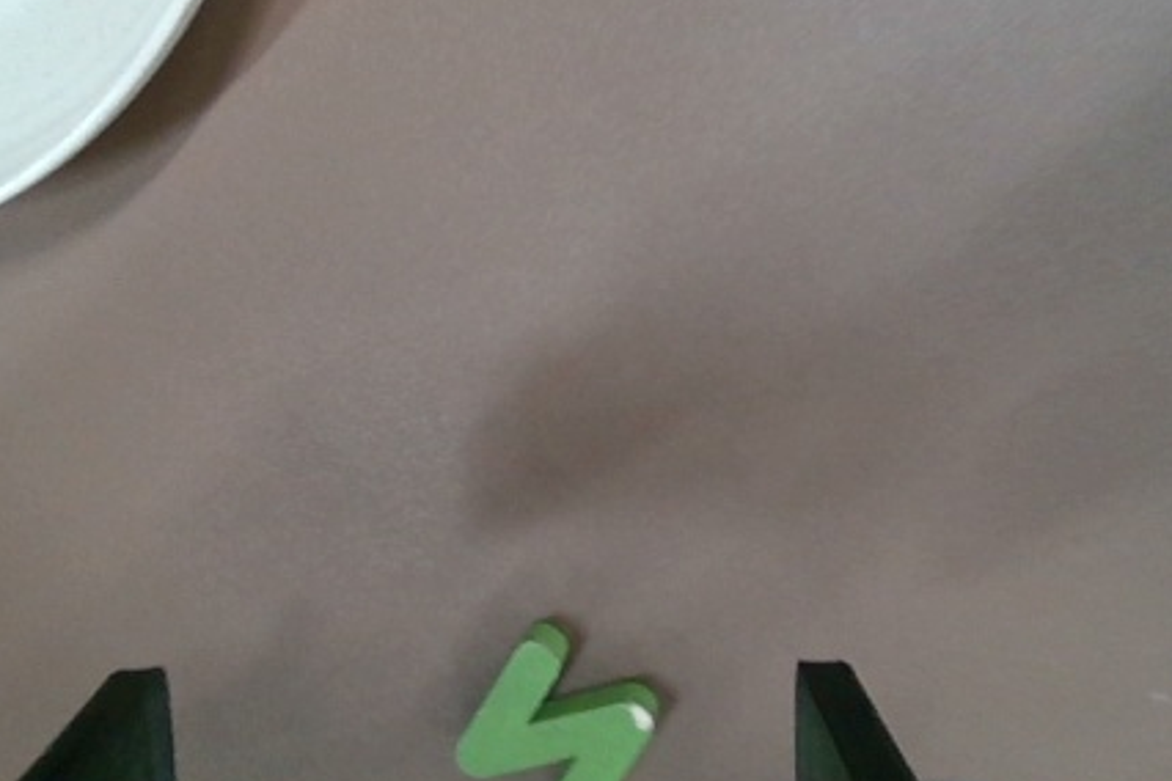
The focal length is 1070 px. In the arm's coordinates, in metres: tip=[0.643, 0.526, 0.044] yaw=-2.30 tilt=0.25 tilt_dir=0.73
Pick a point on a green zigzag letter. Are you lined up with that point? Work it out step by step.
Green zigzag letter: pixel (562, 727)
Where the gripper would land: (552, 584)
Gap right in the picture: about 0.004 m
Gap up in the picture: about -0.024 m
Picture right, in the arm's axes = (cos(yaw), sin(yaw)) = (cos(-2.30), sin(-2.30)) = (-0.666, -0.746)
Picture up, in the arm's axes = (-sin(yaw), cos(yaw)) = (0.746, -0.666)
Move = gap right * picture right + gap up * picture up = 0.004 * (-0.666, -0.746) + (-0.024) * (0.746, -0.666) = (-0.021, 0.013) m
Target = tip + move = (0.643, 0.526) + (-0.021, 0.013) = (0.622, 0.539) m
Distance to move = sqrt((-0.021)^2 + 0.013^2) = 0.025 m
Lined up (within 0.02 m)? 0.025 >= 0.02, so no
